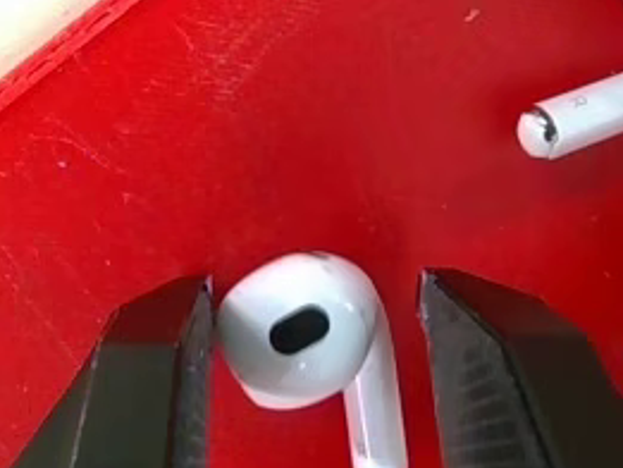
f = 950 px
How far is the point at (459,256) from where the picture was taken?
a) 18.0cm b) 27.6cm c) 11.7cm
c
Checking: how far is the earbuds at (309,333) from the point at (227,142)?
a) 2.3cm b) 1.1cm
a
How far do you reckon the point at (75,65) is from the point at (34,349)?
a) 1.1cm b) 3.3cm c) 1.9cm d) 5.7cm
b
Does the earbuds at (309,333) fall at a range of less than 6cm from the camera?
a) No b) Yes
a
How far does the point at (130,89) sit from the point at (287,285)?
a) 2.7cm b) 1.6cm
a
Estimate how far from the lens the point at (34,349) is.
a) 4.4cm b) 10.7cm c) 2.8cm d) 6.8cm
b
